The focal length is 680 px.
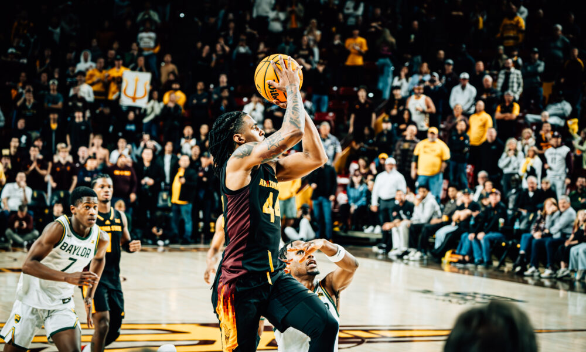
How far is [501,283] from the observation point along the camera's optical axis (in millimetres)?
11633

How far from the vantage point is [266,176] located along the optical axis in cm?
401

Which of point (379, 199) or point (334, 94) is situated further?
point (334, 94)

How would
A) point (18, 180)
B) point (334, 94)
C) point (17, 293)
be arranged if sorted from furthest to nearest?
point (334, 94), point (18, 180), point (17, 293)

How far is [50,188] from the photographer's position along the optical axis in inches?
624

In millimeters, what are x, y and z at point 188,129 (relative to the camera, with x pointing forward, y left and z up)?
(16875, 2612, 1163)

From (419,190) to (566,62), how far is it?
590 cm

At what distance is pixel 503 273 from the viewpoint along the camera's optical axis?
512 inches

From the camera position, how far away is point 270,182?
402 cm

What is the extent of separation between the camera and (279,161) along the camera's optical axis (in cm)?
420

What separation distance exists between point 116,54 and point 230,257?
16351 mm

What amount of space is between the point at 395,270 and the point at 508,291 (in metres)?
2.70

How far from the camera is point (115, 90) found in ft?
60.2

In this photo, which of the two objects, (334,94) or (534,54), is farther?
(334,94)

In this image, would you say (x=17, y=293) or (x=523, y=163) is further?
(x=523, y=163)

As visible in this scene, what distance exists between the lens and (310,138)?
414 centimetres

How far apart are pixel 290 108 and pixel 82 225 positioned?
2.30 metres

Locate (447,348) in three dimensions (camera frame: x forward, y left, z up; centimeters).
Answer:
(163, -37, -42)

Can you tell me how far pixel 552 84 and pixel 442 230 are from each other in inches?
258

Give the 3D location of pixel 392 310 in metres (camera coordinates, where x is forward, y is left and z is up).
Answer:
(8.85, -1.31, -1.76)

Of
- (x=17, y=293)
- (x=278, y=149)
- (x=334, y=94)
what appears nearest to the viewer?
(x=278, y=149)

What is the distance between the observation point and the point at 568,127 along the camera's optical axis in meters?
16.7

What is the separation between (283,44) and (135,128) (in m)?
4.96
